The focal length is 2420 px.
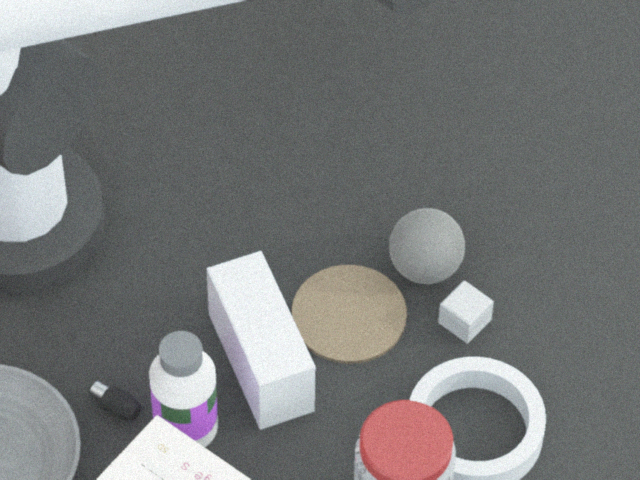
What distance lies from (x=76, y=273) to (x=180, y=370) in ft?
0.63

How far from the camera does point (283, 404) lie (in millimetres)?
1734

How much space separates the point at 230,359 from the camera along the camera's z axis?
177.8 centimetres

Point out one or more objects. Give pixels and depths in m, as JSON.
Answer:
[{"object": "block", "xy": [261, 340], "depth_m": 1.720}, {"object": "plug", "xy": [115, 401], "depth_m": 1.742}]

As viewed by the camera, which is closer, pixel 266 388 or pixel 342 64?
pixel 266 388

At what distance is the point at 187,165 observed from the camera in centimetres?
188.7

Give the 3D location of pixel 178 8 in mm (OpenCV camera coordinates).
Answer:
(-94, -155, 1615)

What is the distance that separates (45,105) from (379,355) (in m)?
0.32

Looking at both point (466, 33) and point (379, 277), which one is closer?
point (379, 277)

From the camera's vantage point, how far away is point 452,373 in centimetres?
175.2

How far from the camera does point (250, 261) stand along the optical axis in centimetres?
175.9

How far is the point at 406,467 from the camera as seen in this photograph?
161.4cm

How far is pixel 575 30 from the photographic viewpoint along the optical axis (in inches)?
77.54

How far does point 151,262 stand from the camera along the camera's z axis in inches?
72.22

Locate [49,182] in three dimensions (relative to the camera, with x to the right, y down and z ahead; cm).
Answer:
(-19.8, -4.2, 176.7)

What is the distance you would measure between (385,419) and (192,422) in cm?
15.2

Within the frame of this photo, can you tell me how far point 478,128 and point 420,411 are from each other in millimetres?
345

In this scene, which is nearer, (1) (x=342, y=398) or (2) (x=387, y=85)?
(1) (x=342, y=398)
